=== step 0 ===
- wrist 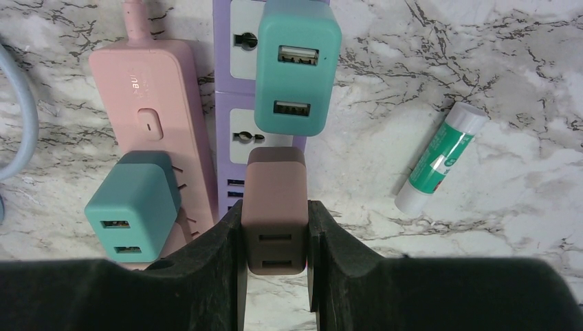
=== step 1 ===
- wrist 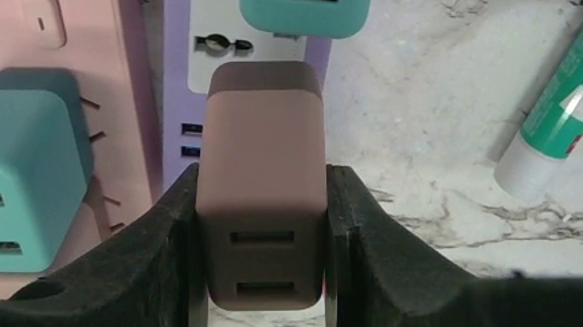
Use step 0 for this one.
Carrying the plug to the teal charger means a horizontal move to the left in the frame.
